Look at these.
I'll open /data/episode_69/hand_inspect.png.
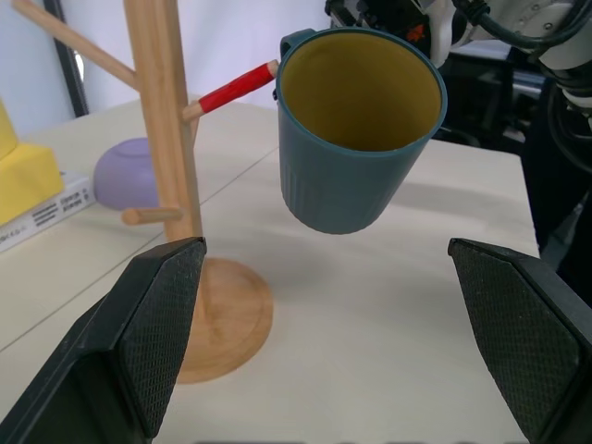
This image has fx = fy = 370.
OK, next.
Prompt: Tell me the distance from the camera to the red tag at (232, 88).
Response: 19.7 cm

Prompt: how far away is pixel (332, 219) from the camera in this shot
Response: 21.9 cm

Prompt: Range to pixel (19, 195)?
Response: 36.0 cm

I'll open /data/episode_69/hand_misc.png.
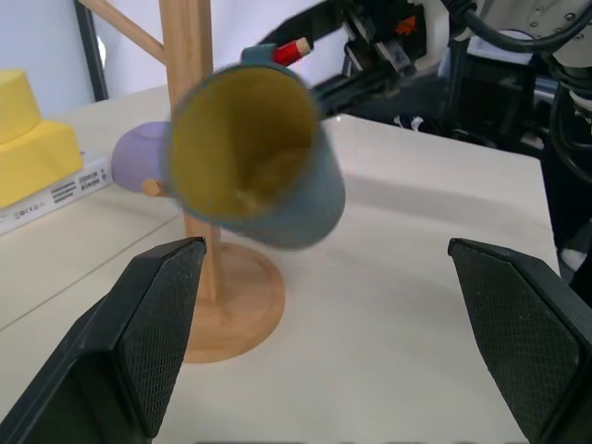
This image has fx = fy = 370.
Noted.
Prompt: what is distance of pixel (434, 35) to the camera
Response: 21.5 cm

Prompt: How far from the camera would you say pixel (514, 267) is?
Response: 7.5 cm

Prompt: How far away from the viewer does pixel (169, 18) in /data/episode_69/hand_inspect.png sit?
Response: 17.5 cm

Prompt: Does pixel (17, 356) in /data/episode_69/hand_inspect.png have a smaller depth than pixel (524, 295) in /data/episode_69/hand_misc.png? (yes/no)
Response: no

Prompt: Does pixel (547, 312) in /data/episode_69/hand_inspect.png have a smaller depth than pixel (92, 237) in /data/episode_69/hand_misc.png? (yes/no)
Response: yes

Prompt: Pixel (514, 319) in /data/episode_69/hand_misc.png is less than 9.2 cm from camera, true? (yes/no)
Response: yes

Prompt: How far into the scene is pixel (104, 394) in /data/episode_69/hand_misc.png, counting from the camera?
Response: 5.8 cm

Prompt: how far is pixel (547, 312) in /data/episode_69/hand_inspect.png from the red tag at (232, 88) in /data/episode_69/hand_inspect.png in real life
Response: 17.9 cm

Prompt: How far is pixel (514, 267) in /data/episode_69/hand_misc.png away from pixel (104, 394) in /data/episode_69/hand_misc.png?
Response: 8.0 cm

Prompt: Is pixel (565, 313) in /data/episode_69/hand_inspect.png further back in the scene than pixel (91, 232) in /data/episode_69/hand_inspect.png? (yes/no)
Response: no

